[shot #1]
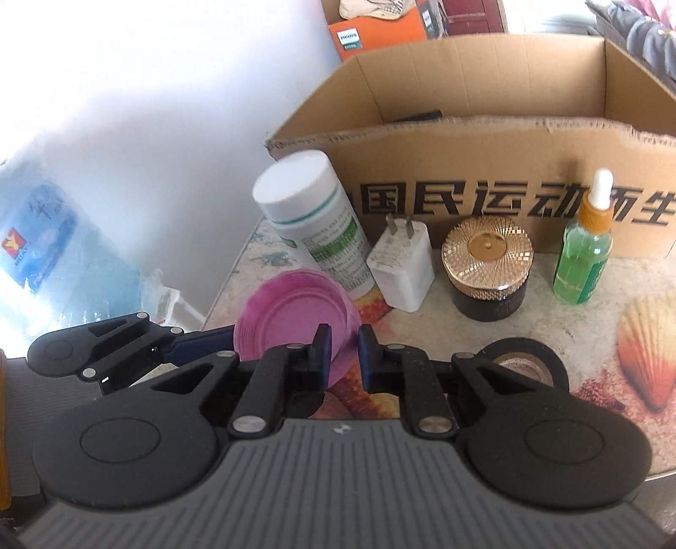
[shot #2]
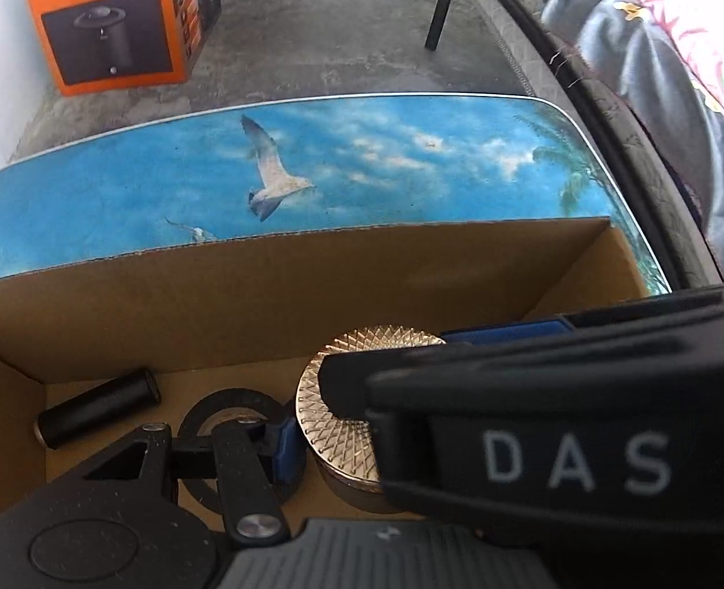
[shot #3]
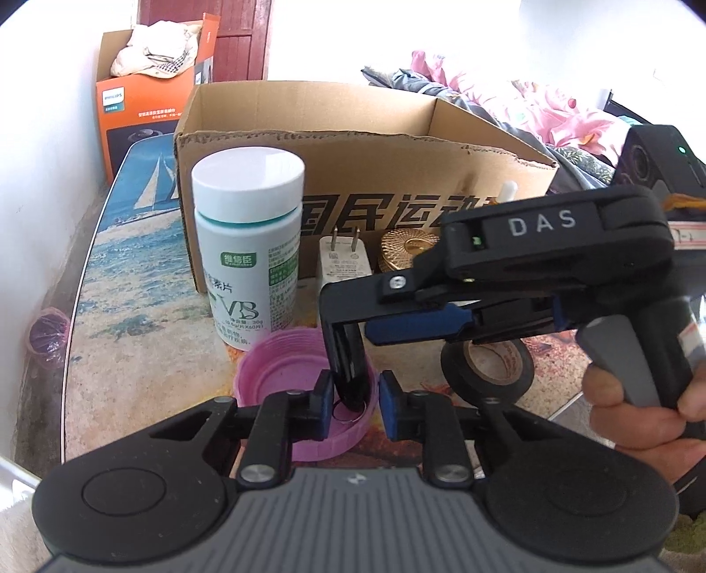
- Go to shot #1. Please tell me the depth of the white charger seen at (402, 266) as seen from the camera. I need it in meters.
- It's roughly 0.189 metres from the lens.
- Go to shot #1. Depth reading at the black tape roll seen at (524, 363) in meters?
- Estimated at 0.154 metres.
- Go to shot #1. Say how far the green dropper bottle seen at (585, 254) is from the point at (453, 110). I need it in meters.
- Around 0.275 metres, point to point.
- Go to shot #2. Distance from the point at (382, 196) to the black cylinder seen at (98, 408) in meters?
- About 0.231 metres.
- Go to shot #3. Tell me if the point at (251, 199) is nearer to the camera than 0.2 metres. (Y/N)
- Y
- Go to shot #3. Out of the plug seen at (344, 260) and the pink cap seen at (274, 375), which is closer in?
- The pink cap is closer.
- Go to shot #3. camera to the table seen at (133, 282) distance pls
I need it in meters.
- Roughly 0.213 metres.
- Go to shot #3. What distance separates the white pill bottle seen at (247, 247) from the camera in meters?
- About 0.137 metres.
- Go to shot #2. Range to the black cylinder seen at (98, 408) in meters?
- The camera is 0.192 metres from the black cylinder seen at (98, 408).
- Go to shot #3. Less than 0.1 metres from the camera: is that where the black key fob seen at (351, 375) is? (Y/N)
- N
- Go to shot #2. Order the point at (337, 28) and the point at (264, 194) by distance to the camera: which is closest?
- Closer: the point at (264, 194)
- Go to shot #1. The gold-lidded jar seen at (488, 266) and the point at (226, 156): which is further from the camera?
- The more distant is the point at (226, 156).
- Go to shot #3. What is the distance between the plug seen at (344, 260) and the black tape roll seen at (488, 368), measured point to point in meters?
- Estimated: 0.116 metres.
